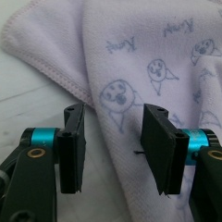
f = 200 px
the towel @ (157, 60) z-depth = 148 mm
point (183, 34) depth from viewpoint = 156 mm
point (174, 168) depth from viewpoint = 73 mm
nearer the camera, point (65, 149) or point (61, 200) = point (65, 149)
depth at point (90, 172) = 103 mm
